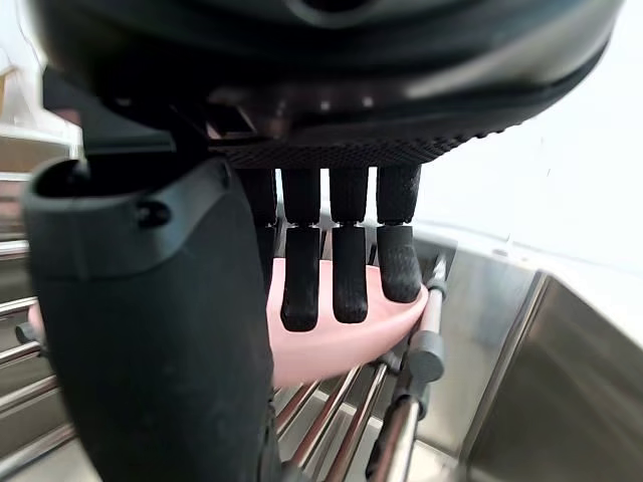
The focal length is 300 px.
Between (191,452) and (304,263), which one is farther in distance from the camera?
(304,263)

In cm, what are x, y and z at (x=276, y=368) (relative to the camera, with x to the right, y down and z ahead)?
(-2.1, 5.0, 12.3)

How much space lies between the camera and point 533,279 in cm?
24.7

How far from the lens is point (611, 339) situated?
148mm

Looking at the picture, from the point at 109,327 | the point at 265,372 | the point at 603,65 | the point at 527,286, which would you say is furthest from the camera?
the point at 603,65

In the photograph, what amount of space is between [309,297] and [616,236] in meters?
0.426

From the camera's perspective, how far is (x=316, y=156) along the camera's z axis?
0.245ft

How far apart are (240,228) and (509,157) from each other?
426 millimetres

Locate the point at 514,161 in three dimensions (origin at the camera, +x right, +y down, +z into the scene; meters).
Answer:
(0.240, -0.109, 0.383)

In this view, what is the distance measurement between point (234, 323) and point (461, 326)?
259mm

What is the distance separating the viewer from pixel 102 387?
0.150 feet

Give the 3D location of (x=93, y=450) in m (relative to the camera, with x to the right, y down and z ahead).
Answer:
(-0.039, 0.035, 0.050)

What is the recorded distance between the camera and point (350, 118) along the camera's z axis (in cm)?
5.3

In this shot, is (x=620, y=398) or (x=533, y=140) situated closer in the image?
(x=620, y=398)

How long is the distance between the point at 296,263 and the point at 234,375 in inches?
2.72

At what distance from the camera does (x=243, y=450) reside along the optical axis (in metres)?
0.063

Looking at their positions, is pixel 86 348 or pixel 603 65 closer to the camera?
pixel 86 348

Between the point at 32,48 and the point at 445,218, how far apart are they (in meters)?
1.040

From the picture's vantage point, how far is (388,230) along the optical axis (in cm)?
12.7

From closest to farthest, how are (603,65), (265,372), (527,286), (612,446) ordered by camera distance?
(265,372), (612,446), (527,286), (603,65)

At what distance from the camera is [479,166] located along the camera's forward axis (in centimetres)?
39.9

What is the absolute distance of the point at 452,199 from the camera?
1.369ft

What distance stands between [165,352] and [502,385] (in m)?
0.268
